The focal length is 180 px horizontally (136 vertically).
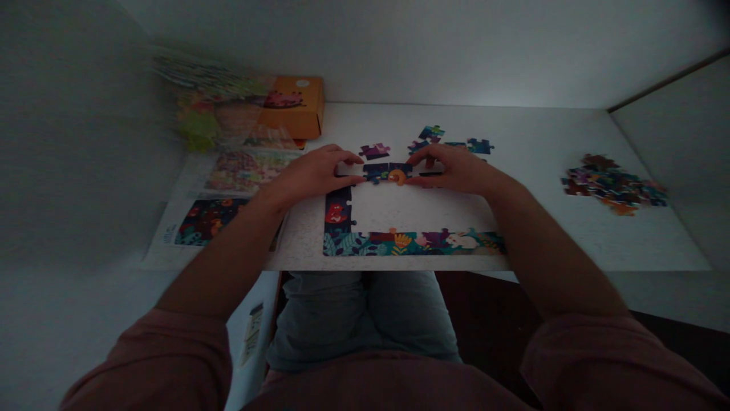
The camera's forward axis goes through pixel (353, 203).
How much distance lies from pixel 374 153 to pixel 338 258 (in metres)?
0.259

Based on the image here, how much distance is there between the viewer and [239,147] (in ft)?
0.989

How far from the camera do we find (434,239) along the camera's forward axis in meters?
0.286

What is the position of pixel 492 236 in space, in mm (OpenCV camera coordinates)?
(230, 72, 292)

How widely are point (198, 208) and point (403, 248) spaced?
34.5 cm

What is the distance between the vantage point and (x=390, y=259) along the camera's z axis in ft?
0.903

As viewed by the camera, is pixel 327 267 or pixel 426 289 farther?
pixel 426 289

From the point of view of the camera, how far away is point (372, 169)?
1.061 feet

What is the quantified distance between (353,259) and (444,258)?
0.473ft

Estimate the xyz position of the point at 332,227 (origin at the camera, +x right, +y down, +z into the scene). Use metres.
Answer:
(-0.034, 0.053, 0.288)

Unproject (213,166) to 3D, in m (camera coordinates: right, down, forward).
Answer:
(-0.257, -0.088, 0.322)

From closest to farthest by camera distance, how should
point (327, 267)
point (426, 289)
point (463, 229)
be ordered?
point (327, 267) → point (463, 229) → point (426, 289)

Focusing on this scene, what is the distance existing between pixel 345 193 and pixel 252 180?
0.561ft

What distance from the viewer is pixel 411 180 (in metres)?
0.310

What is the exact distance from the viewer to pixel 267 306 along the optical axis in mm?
698

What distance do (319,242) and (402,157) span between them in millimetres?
256

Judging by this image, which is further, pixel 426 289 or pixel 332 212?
pixel 426 289

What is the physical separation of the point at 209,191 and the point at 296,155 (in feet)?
0.579

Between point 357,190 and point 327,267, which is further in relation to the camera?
point 357,190

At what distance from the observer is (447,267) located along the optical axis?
0.915 ft

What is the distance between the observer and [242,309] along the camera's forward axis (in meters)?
0.546

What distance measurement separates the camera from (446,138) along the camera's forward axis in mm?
359

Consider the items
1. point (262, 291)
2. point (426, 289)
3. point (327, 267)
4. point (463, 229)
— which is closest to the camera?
point (327, 267)
